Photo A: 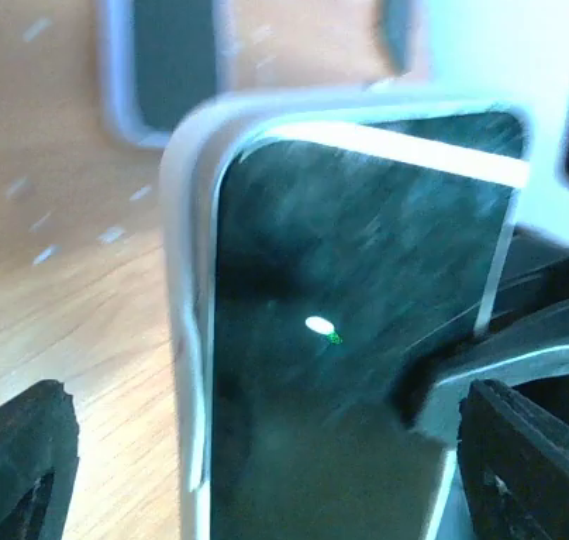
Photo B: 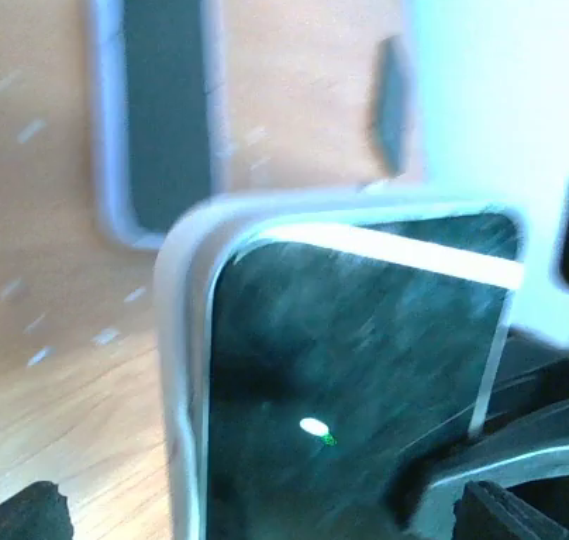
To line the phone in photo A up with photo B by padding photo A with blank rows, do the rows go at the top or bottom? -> top
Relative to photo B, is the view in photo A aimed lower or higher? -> lower
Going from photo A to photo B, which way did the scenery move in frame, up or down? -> down
